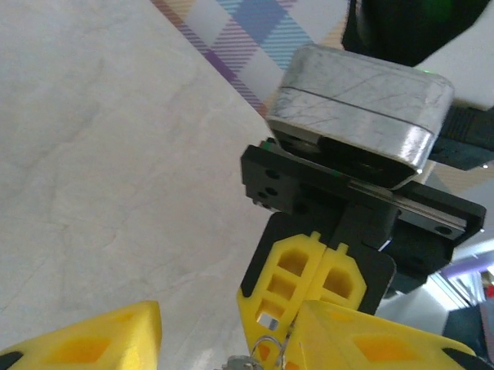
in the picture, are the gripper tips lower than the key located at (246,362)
No.
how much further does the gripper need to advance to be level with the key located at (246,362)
Around 2.2 cm to go.
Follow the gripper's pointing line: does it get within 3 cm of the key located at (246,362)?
No
